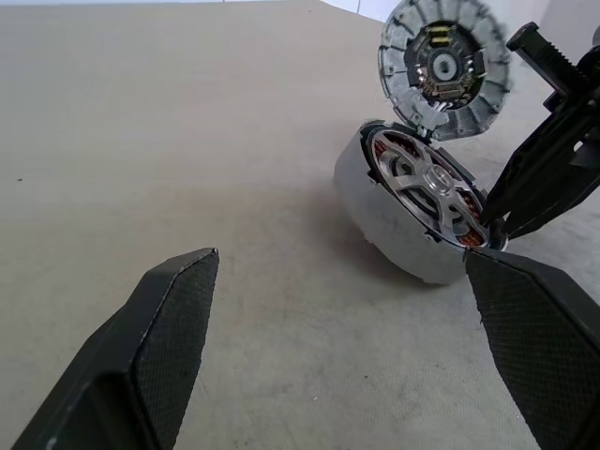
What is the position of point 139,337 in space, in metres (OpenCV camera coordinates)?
(-0.026, 0.018, 0.060)

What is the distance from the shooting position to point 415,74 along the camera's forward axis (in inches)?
7.74

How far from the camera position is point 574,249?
23.6cm

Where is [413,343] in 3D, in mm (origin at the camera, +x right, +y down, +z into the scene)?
(50, 51, 161)

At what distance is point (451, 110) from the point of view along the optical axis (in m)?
0.202

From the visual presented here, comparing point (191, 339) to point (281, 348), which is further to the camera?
point (281, 348)

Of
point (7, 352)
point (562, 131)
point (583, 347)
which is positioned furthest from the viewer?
point (562, 131)

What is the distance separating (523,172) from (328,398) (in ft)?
0.472

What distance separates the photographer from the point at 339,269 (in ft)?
0.611

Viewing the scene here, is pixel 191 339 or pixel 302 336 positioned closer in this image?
pixel 191 339

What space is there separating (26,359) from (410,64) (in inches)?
8.48

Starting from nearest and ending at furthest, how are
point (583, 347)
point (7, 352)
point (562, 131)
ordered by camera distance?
point (583, 347), point (7, 352), point (562, 131)

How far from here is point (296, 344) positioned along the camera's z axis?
15.2 centimetres

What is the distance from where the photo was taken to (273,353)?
14.7 centimetres

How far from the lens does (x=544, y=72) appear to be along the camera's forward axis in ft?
0.572

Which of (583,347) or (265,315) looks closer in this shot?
(583,347)

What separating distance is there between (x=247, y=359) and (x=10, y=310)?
0.095 meters

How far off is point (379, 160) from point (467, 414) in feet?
0.377

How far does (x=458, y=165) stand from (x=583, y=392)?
180mm

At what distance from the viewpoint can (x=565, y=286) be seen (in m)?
0.071

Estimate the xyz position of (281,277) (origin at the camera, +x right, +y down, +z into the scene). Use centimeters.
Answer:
(-0.9, 2.4, 17.6)

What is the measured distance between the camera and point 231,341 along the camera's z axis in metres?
0.148

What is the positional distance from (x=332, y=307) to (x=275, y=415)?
5.4cm
